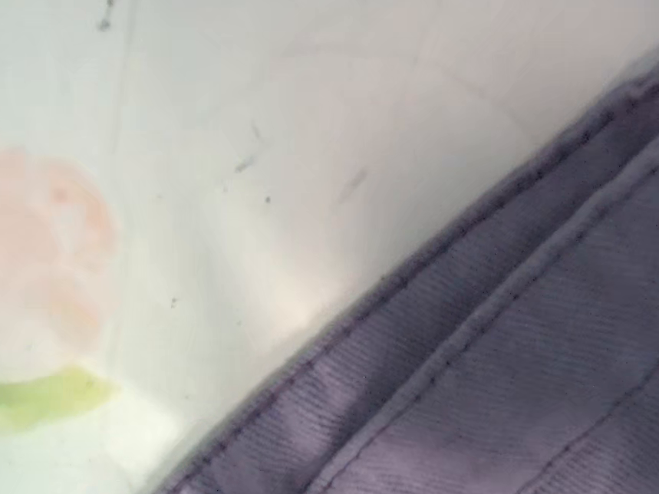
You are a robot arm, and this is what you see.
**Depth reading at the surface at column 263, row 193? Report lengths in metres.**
0.101

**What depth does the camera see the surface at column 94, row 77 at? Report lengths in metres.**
0.104

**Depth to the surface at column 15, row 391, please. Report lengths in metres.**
0.120

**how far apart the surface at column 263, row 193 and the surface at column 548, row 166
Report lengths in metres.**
0.051

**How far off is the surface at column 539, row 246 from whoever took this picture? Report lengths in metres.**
0.087

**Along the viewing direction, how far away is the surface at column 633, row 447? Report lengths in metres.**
0.086

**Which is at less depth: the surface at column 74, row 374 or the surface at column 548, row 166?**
surface at column 548, row 166

